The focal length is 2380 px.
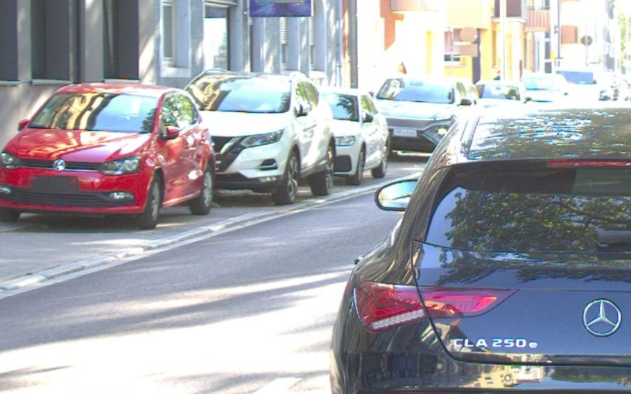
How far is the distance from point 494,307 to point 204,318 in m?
8.40

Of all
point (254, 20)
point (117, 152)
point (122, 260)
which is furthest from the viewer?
point (254, 20)

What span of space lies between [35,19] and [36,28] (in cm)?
12

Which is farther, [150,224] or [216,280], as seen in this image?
[150,224]

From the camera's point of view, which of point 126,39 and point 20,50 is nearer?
point 20,50

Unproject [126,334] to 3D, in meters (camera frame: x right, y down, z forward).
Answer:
(-1.13, 0.82, 14.29)

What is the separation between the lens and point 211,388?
1169 centimetres

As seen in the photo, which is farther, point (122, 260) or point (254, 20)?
point (254, 20)

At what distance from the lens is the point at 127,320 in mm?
15040

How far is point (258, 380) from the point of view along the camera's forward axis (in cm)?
1195

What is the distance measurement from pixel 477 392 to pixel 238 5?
41496 mm

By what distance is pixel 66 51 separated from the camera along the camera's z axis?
35.9 metres

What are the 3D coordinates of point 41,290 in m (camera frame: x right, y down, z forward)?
(-2.05, 0.70, 17.89)

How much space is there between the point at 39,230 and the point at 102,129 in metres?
1.45

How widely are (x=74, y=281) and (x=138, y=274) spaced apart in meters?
0.73

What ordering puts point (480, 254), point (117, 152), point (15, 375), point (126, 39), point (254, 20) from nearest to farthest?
point (480, 254)
point (15, 375)
point (117, 152)
point (126, 39)
point (254, 20)

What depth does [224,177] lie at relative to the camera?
26493 millimetres

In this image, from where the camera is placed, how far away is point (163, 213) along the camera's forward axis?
2410cm

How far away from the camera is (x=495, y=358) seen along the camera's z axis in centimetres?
682

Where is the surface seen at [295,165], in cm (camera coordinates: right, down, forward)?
(-24, -37, 2837)

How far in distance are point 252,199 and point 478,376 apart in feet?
74.2

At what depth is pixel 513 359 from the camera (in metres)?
6.82

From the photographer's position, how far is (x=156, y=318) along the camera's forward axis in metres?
15.2
